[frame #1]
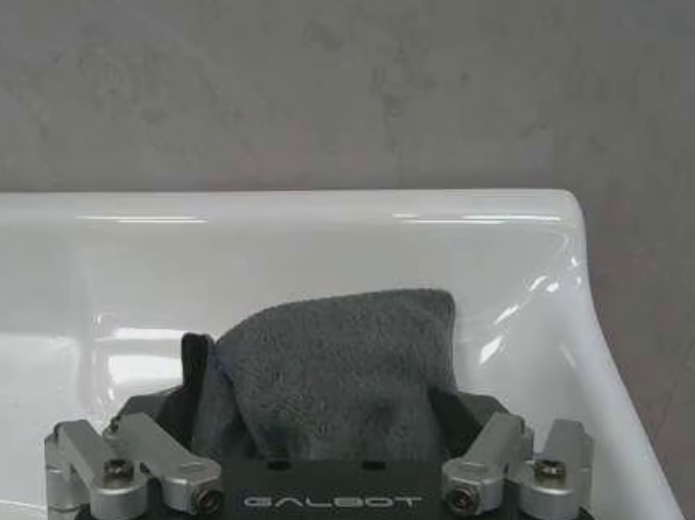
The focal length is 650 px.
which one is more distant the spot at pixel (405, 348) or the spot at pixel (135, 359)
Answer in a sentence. Of the spot at pixel (405, 348) and the spot at pixel (135, 359), the one with the larger depth is the spot at pixel (135, 359).
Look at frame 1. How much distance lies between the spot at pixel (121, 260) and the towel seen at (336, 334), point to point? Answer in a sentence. The estimated distance from the towel seen at (336, 334) to the spot at pixel (121, 260) is 11.6 centimetres.
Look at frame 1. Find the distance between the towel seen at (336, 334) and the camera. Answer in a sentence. The towel seen at (336, 334) is at a depth of 22.9 centimetres.
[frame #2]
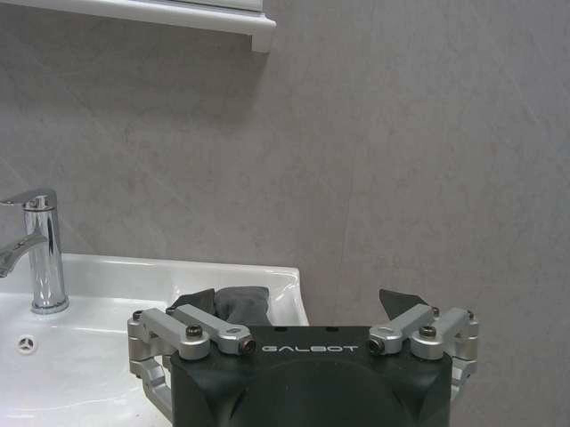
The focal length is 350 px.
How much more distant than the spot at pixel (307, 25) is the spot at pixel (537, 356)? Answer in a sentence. Relative to the spot at pixel (307, 25), the spot at pixel (537, 356) is further back by 17.2 centimetres.
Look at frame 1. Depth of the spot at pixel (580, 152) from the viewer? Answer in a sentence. The camera's distance to the spot at pixel (580, 152) comes out to 28.7 centimetres.
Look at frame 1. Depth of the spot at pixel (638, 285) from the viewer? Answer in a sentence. The camera's distance to the spot at pixel (638, 285) comes out to 33.1 centimetres.
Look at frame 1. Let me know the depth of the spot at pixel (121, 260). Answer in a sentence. Seen from the camera, the spot at pixel (121, 260) lies at a depth of 28.4 centimetres.
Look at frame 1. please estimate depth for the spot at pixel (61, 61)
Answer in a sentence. The spot at pixel (61, 61) appears at a camera distance of 26.0 centimetres.
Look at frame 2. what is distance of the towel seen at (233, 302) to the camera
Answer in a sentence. The estimated depth of the towel seen at (233, 302) from the camera is 51.3 centimetres.
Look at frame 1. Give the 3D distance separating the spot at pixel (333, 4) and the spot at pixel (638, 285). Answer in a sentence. The distance separating the spot at pixel (333, 4) and the spot at pixel (638, 285) is roughly 20.2 centimetres.
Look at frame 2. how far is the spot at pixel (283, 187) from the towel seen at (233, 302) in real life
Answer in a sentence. The direct distance between the towel seen at (233, 302) and the spot at pixel (283, 187) works out to 21.7 centimetres.
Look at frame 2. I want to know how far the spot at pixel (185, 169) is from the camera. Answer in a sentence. The spot at pixel (185, 169) has a depth from the camera of 59.2 centimetres.
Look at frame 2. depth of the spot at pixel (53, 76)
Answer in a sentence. In camera coordinates, the spot at pixel (53, 76) has a depth of 54.4 centimetres.
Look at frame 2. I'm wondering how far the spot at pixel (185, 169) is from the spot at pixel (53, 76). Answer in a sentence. The vector from the spot at pixel (53, 76) to the spot at pixel (185, 169) has a length of 24.7 centimetres.
